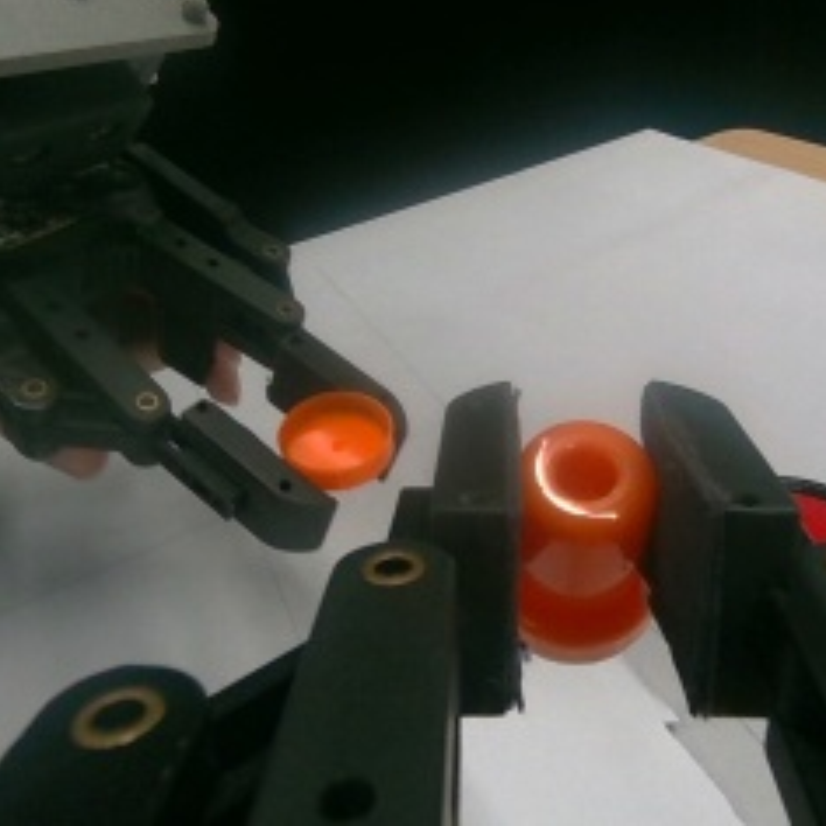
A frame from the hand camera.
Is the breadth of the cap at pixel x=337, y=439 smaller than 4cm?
Yes

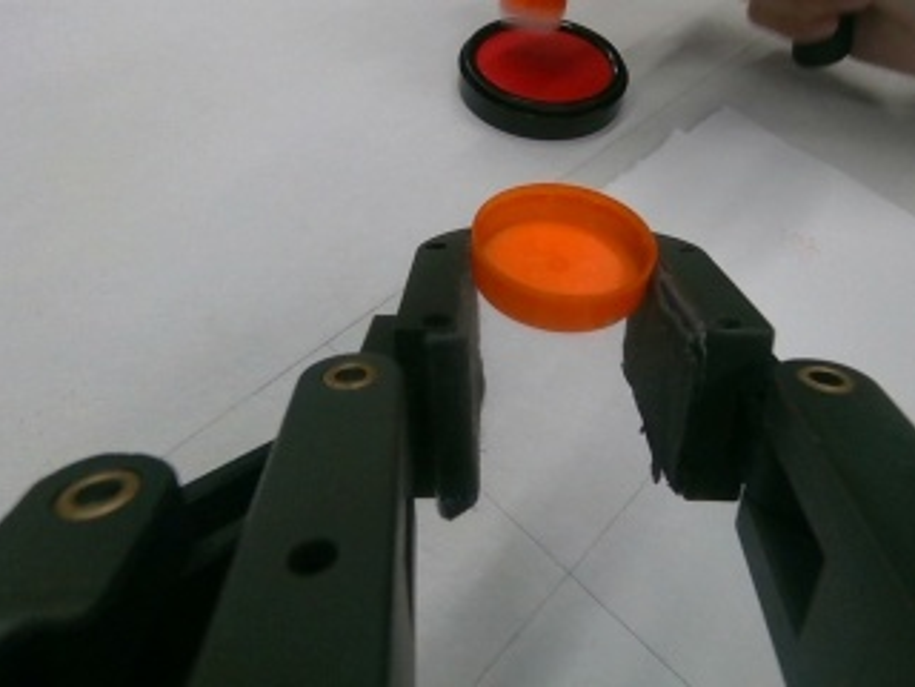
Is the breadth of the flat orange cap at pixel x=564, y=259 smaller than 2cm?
No

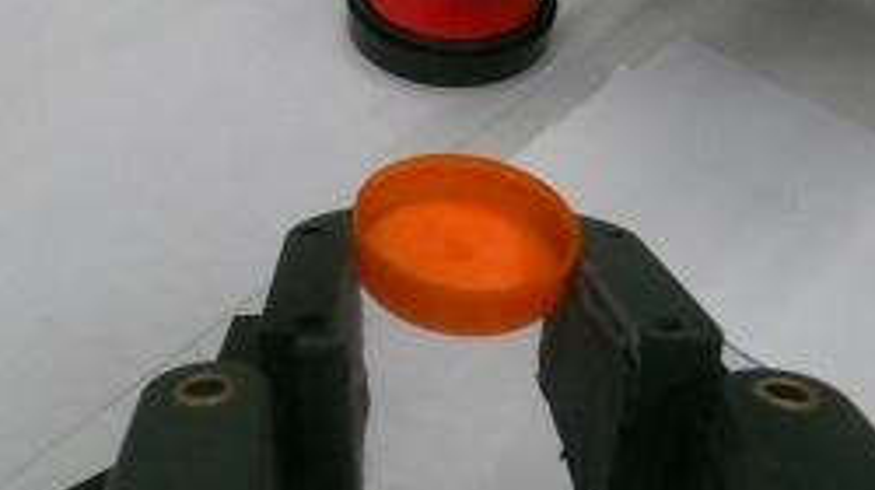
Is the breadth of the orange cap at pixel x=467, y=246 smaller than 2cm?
No

